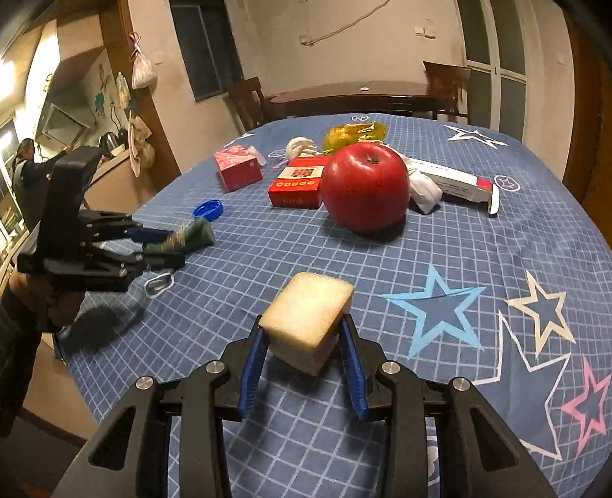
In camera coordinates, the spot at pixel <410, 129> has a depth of 43.9 centimetres.
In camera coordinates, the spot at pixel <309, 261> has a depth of 19.9 centimetres.
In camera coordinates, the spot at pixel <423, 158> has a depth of 31.7 centimetres.
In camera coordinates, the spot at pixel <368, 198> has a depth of 17.7 centimetres.
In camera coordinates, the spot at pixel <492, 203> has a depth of 19.6 centimetres.
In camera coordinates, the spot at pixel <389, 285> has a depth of 16.5 centimetres.
